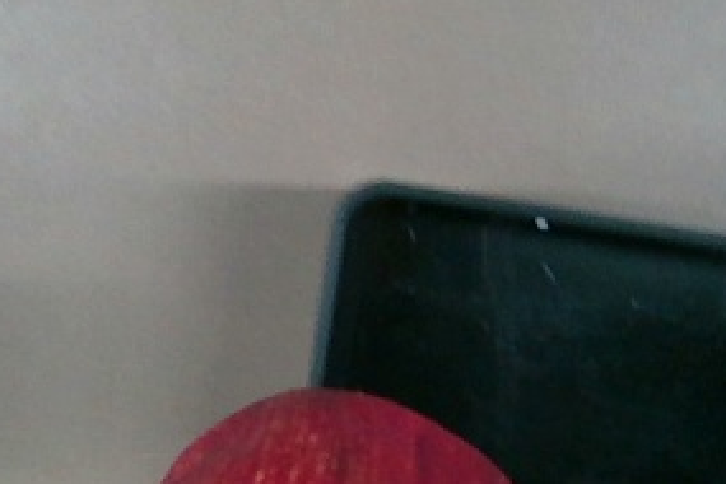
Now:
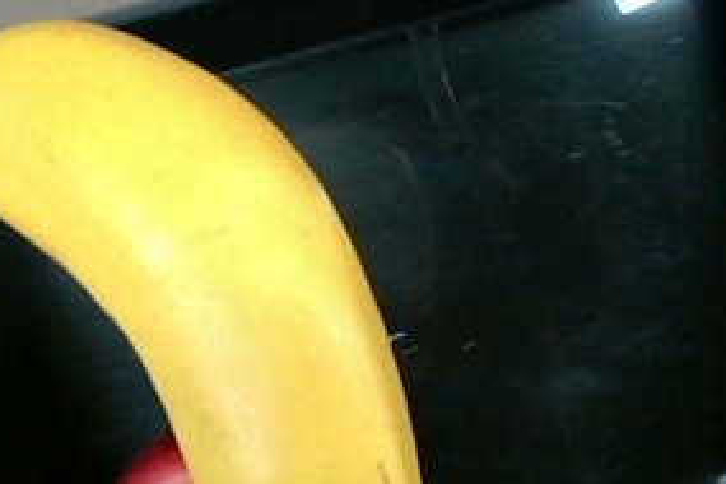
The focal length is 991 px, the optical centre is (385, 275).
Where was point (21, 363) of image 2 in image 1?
hidden
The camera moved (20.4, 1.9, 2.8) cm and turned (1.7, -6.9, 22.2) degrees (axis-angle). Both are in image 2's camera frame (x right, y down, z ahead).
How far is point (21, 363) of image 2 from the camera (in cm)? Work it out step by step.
Same point in image 1: hidden, so can't triangulate
Estimated depth: about 37.1 cm
